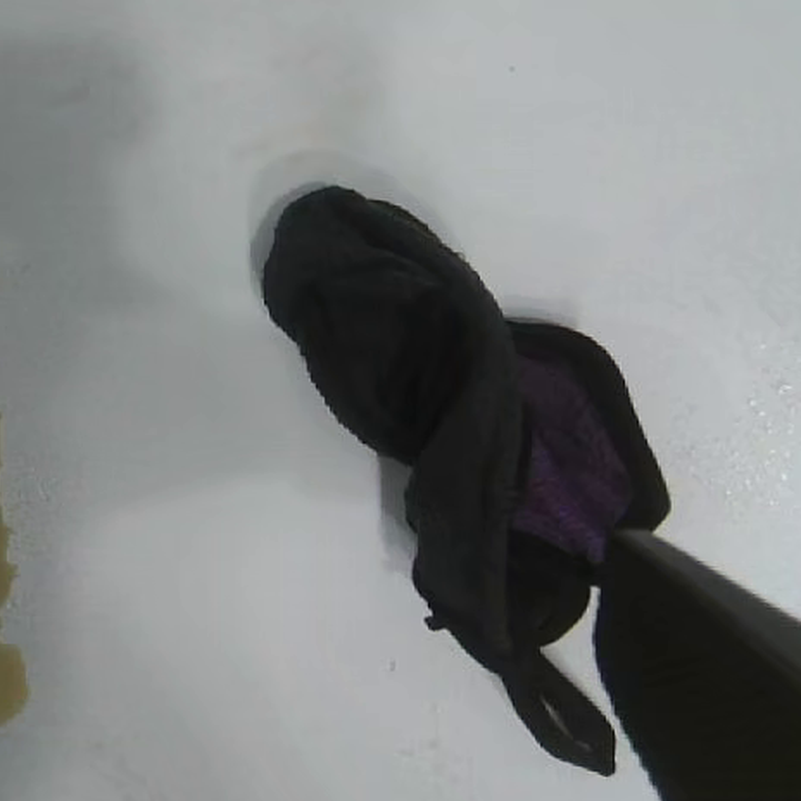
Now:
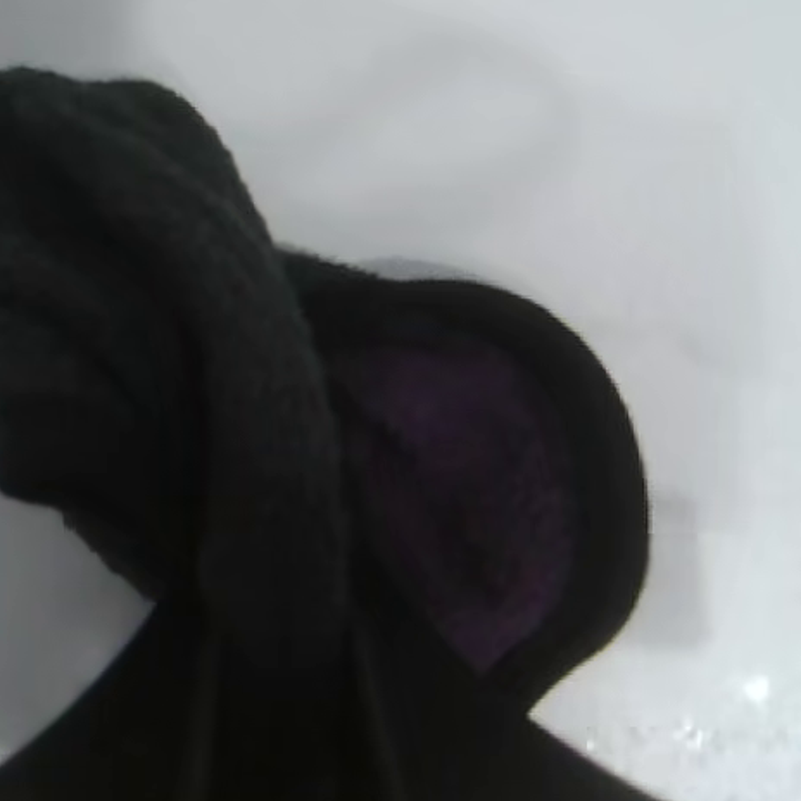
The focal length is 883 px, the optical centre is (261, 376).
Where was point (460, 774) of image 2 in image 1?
on the gripper
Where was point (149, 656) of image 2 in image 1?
on the gripper
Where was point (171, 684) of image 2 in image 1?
on the gripper
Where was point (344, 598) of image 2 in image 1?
on the gripper
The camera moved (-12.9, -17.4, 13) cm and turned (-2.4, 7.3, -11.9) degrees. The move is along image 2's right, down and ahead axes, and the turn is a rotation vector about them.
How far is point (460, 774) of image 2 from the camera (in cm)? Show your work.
Same point in image 1: it moves with the camera, so can't triangulate
Depth ≈ 6.7 cm
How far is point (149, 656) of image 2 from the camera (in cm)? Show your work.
Same point in image 1: it moves with the camera, so can't triangulate
Depth ≈ 8.8 cm
